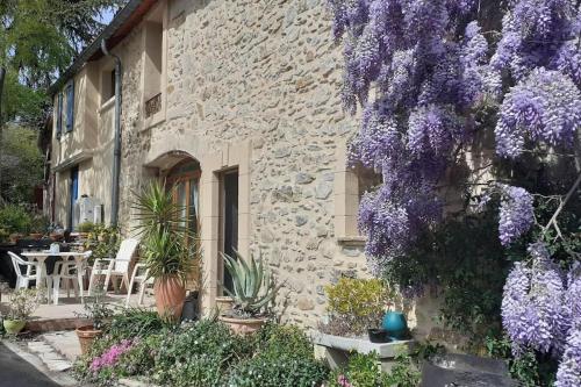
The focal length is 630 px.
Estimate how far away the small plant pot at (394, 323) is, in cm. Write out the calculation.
Opposite edges: (394, 310), (394, 339)
Physical size ≈ 20.7 cm
Size in the image = 339 - 310 = 29 px
Distance from the camera = focal length * physical size / size in the image = 630 * 20.7 / 29 = 449.7 cm
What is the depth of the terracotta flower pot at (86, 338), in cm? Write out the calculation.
Opposite edges: (87, 325), (86, 353)
Physical size ≈ 28.3 cm
Size in the image = sqrt((87 - 86)^2 + (353 - 325)^2) = 28 px
Distance from the camera = focal length * physical size / size in the image = 630 * 28.3 / 28 = 636.8 cm
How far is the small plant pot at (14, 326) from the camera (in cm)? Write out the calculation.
Opposite edges: (2, 322), (26, 322)
Physical size ≈ 27.8 cm
Size in the image = 26 - 2 = 24 px
Distance from the camera = focal length * physical size / size in the image = 630 * 27.8 / 24 = 729.8 cm
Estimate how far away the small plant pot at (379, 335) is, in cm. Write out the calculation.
Opposite edges: (368, 335), (389, 335)
Physical size ≈ 14.7 cm
Size in the image = 389 - 368 = 21 px
Distance from the camera = focal length * physical size / size in the image = 630 * 14.7 / 21 = 441.0 cm
